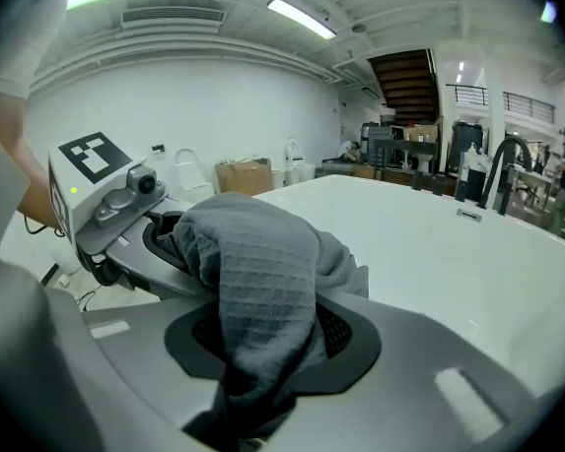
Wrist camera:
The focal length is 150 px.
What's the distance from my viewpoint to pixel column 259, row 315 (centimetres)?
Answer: 6.6 centimeters or so.
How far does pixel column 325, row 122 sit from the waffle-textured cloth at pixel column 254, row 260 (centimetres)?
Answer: They're about 421.1 centimeters apart.
